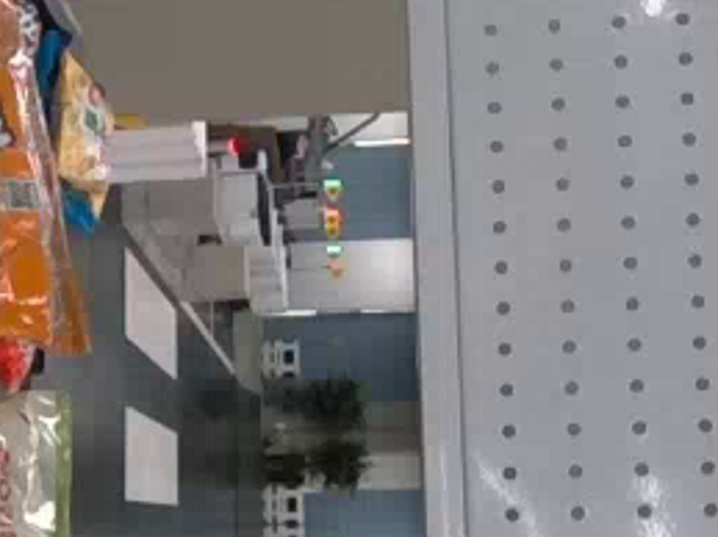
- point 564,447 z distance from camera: 42.9 centimetres
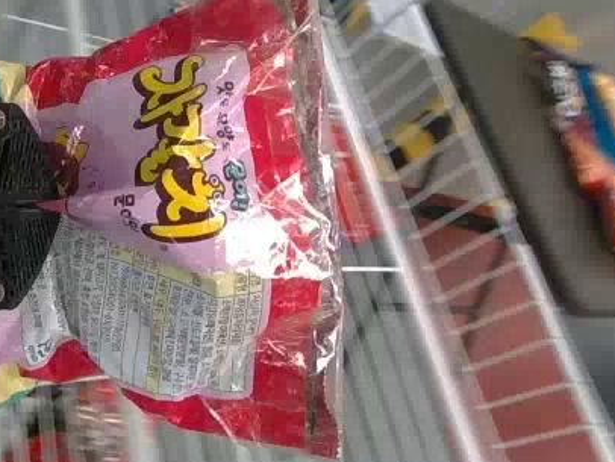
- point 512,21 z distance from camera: 183.6 centimetres
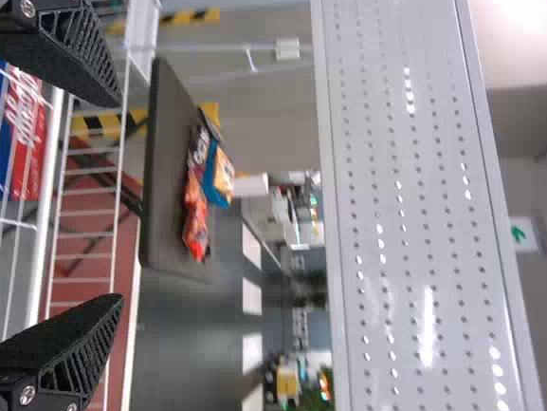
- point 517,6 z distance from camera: 173.2 centimetres
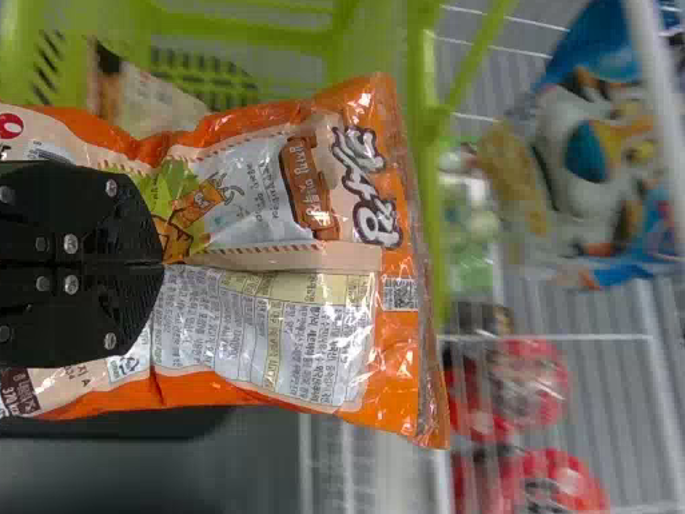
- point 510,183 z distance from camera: 50.9 centimetres
